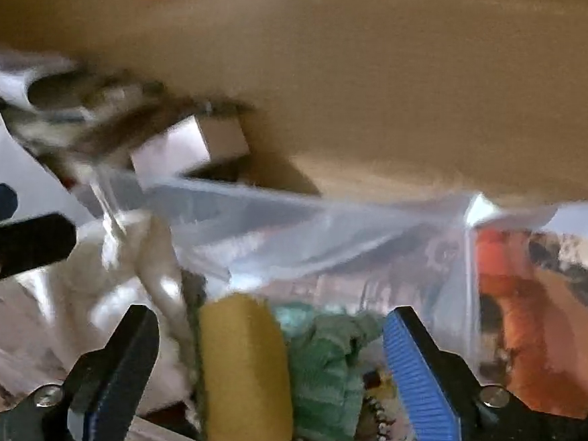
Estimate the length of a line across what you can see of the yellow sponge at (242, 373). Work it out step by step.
Real size ≈ 3.5 cm
Endpoints: (201, 376), (288, 370)
Size in pixels = √((288 - 201)² + (376 - 370)²) = 87 px
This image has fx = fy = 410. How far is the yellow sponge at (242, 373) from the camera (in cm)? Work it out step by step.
Depth = focal length · real size / size in pixels = 410 · 3.5 / 87 = 16.5 cm
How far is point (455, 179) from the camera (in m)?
0.312
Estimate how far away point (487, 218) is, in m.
0.308
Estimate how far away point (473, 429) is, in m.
0.065
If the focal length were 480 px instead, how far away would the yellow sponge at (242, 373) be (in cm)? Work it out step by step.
Depth = focal length · real size / size in pixels = 480 · 3.5 / 87 = 19.3 cm
